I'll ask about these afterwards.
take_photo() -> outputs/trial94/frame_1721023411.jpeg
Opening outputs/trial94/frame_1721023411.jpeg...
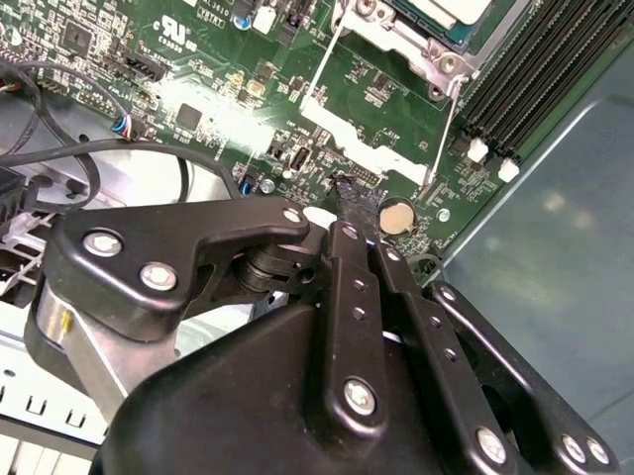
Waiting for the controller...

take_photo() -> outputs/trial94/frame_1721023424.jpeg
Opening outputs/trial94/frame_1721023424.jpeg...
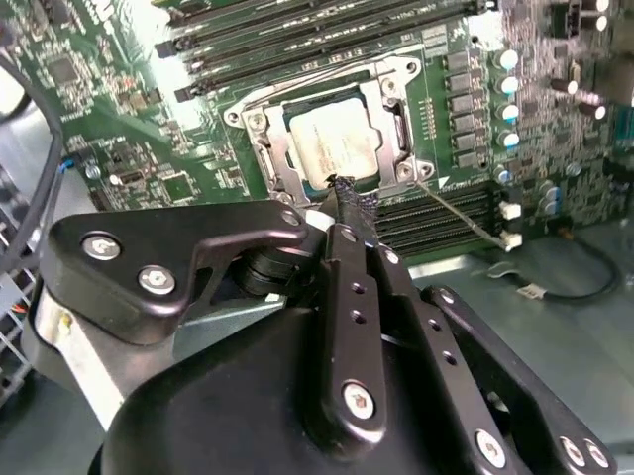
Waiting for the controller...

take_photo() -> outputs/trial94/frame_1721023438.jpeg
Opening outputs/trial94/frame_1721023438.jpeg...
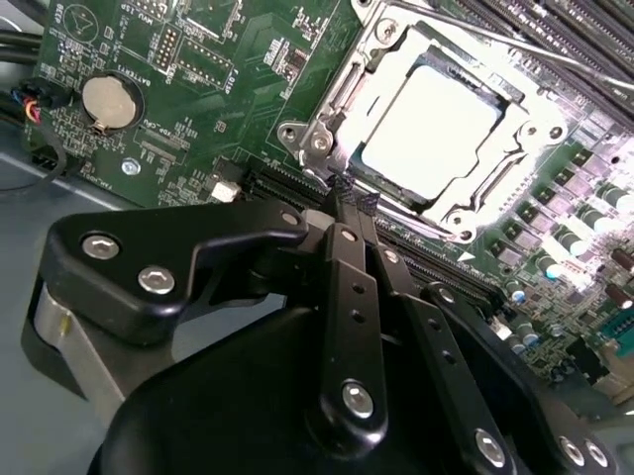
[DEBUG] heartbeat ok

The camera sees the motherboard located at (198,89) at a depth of 153 mm.
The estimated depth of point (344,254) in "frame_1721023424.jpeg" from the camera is 106 mm.
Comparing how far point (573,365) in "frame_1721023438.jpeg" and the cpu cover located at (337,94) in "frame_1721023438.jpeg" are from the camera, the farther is point (573,365) in "frame_1721023438.jpeg".
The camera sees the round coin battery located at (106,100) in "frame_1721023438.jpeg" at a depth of 149 mm.
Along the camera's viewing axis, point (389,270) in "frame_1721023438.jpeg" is 115 mm out.
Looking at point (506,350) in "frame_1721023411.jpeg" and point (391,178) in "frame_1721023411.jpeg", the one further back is point (391,178) in "frame_1721023411.jpeg".
